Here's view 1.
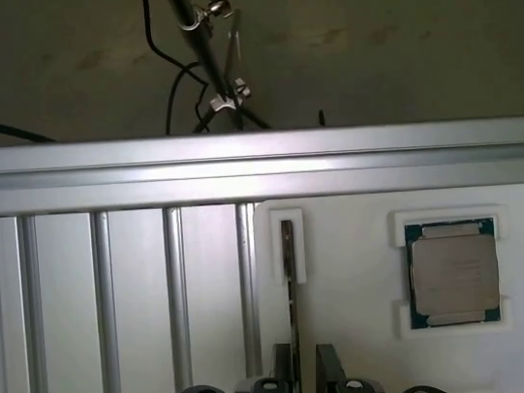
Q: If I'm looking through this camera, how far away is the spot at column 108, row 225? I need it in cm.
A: 21.3 cm
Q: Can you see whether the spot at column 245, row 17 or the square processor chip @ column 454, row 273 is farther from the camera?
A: the spot at column 245, row 17
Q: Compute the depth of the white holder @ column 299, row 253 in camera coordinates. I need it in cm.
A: 17.4 cm
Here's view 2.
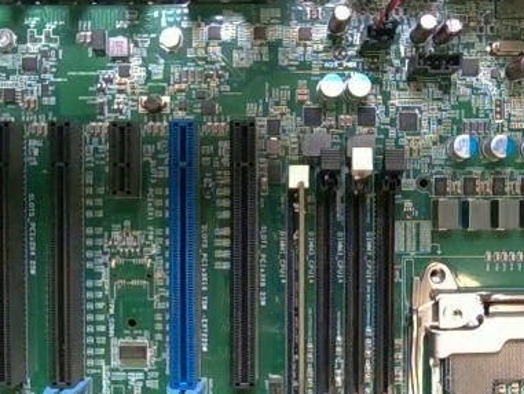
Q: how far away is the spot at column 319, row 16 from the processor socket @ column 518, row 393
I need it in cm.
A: 15.1 cm
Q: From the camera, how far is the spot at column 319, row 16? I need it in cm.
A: 19.2 cm
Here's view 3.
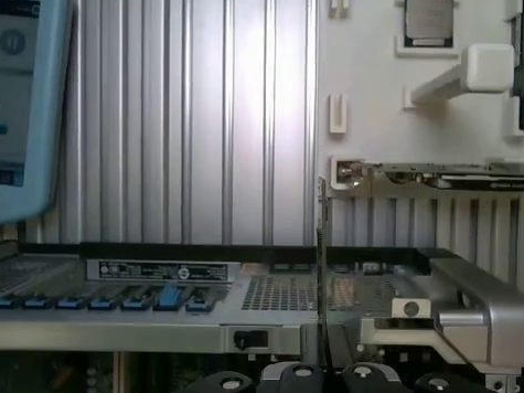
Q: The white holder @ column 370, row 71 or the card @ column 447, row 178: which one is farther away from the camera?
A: the white holder
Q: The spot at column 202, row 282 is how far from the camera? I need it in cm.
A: 41.1 cm
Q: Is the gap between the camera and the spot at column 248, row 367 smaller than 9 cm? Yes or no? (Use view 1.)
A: no
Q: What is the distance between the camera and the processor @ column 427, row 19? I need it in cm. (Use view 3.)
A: 37.4 cm
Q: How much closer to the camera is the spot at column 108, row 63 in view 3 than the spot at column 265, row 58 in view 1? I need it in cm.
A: 65.8 cm
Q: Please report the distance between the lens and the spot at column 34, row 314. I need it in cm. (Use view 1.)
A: 21.1 cm
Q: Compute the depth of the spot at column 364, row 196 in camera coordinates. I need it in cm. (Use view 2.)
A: 18.6 cm
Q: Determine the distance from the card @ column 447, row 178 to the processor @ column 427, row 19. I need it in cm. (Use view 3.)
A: 15.3 cm
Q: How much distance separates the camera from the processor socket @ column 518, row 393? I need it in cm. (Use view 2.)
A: 18.7 cm
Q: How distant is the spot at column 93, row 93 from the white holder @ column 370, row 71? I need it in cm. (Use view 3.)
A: 26.5 cm
